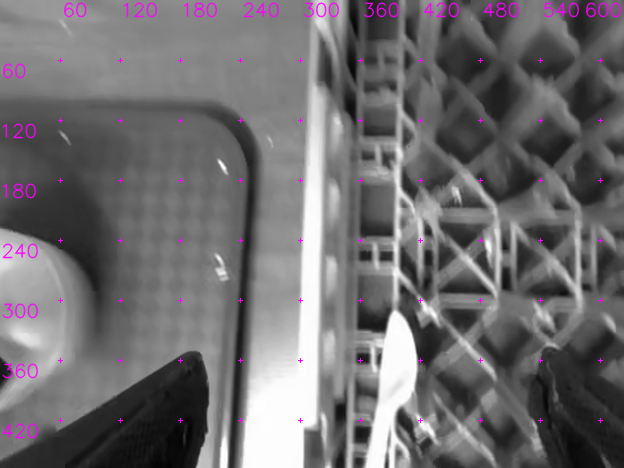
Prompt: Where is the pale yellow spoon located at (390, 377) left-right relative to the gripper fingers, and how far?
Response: Right: 17mm.

